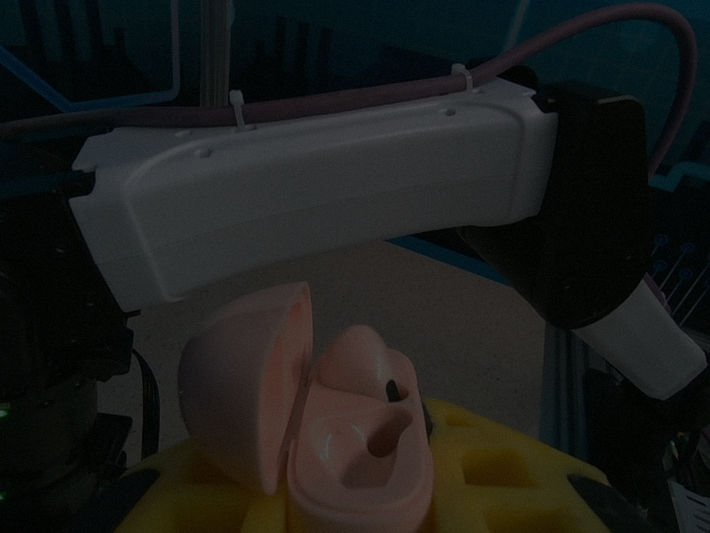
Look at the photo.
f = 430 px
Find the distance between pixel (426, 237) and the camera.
79.5 cm
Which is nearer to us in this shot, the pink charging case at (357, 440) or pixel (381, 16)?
the pink charging case at (357, 440)
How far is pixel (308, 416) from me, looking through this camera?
6.7 cm
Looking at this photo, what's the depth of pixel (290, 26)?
73.1 cm
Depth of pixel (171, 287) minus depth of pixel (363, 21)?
-52.9 cm
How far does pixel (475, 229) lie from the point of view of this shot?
24.8 cm
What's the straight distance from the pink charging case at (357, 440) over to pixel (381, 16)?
73.6 cm
